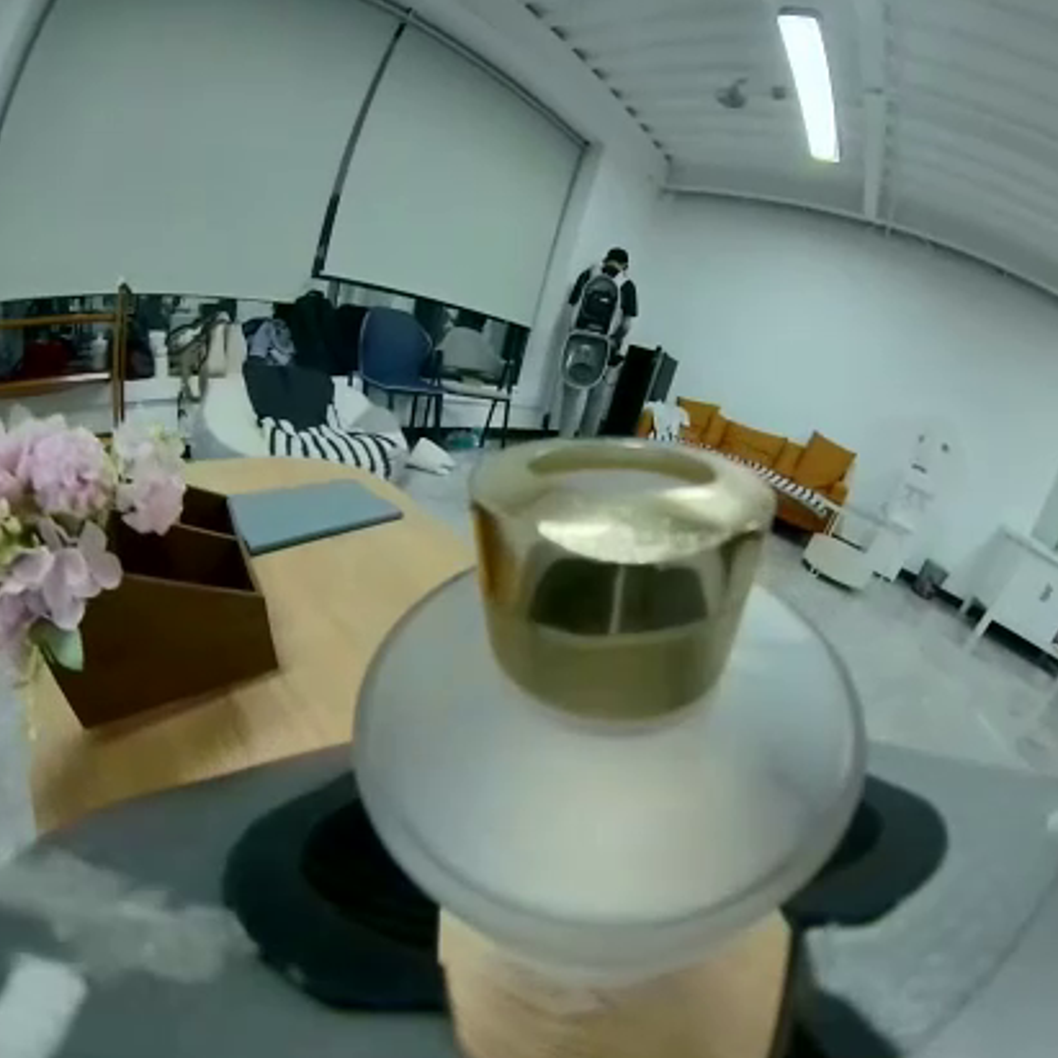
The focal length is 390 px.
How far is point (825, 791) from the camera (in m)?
0.075
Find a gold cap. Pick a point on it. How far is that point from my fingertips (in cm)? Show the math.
Where the fingertips would meet: pixel (611, 707), depth ≈ 11.0 cm
Gold cap: pixel (613, 585), depth ≈ 7.2 cm
Ahead = object depth − fingertip depth = 7.2 − 11.0 = -3.8 cm
Right of the fingertips ≈ -0.3 cm
Down from the fingertips ≈ -4.3 cm
Total distance = √(ahead² + right² + down²) = √((-3.8)² + (-0.3)² + (-4.3)²) = 5.7 cm
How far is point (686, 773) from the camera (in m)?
0.074
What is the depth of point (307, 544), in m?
0.412
